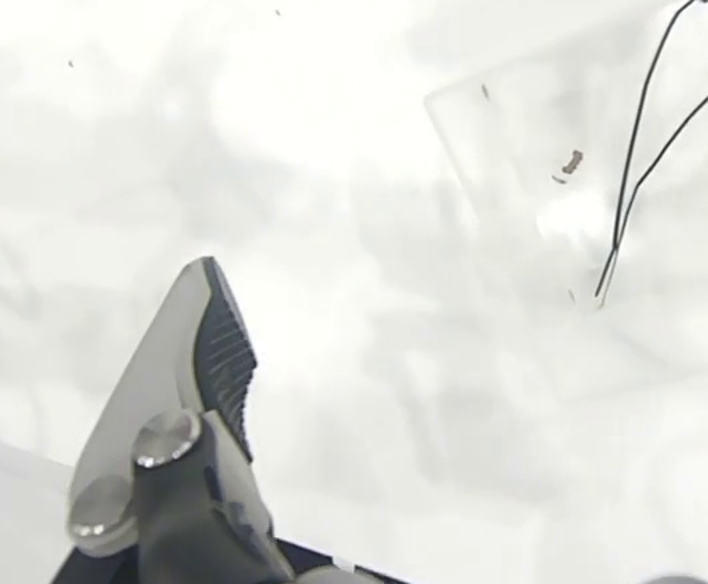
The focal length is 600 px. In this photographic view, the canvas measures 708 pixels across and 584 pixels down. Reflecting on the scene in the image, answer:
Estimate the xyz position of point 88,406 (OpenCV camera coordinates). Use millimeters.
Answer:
(-108, 46, 306)

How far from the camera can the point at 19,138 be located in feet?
0.806

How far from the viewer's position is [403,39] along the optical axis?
17.0 centimetres

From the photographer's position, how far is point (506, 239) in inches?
7.38

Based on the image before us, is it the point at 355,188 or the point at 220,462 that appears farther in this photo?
the point at 355,188

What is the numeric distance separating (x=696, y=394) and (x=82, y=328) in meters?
0.243

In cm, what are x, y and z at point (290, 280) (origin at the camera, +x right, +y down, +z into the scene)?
(-2.0, -0.6, 23.1)

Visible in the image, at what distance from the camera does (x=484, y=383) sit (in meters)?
0.219

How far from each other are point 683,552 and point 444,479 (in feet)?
0.323

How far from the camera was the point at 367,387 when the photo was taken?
0.792 feet

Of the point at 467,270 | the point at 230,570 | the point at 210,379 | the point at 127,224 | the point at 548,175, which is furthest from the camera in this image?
the point at 127,224

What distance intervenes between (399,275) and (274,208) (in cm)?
4.9

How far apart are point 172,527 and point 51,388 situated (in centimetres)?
25.3

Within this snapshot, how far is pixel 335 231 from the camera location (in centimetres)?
21.2

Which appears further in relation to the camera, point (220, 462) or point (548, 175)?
point (548, 175)

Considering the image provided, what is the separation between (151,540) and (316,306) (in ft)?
0.509

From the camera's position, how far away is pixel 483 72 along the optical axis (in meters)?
0.165

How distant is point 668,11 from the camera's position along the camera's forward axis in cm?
13.5

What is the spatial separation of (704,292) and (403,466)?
0.461 feet

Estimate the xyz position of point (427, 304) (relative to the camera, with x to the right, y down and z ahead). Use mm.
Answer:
(28, 3, 212)

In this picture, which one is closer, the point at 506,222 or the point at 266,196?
the point at 506,222

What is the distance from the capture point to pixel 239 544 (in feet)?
0.246

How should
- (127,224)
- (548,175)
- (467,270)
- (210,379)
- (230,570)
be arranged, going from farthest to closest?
(127,224), (467,270), (548,175), (210,379), (230,570)
